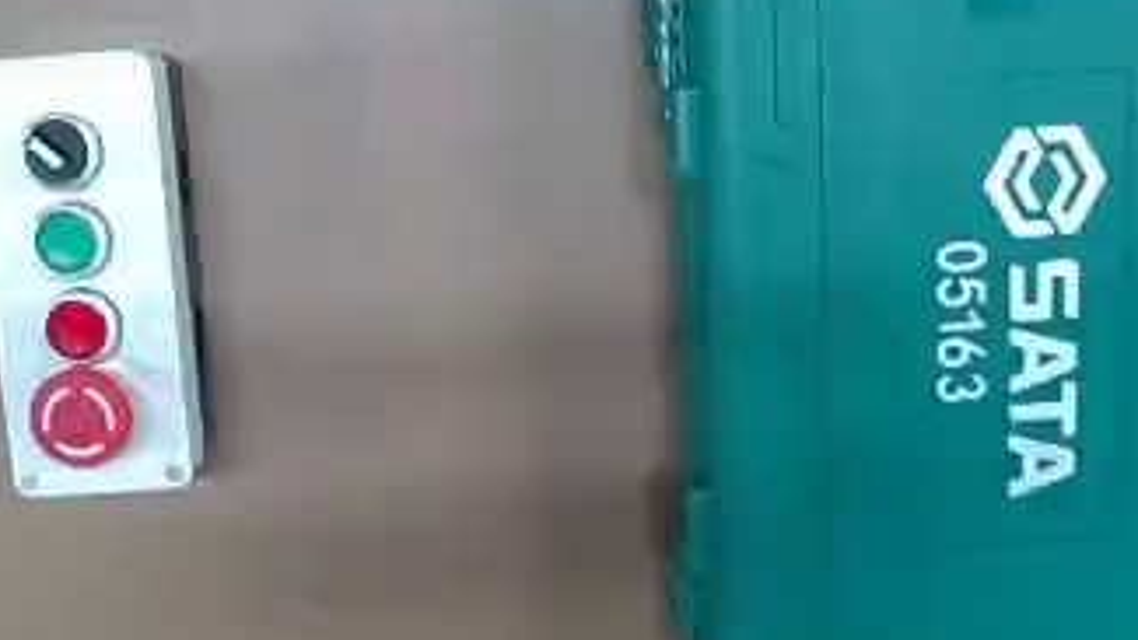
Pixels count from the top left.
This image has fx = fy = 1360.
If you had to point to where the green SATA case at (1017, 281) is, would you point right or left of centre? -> right
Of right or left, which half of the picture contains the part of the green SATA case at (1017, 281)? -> right
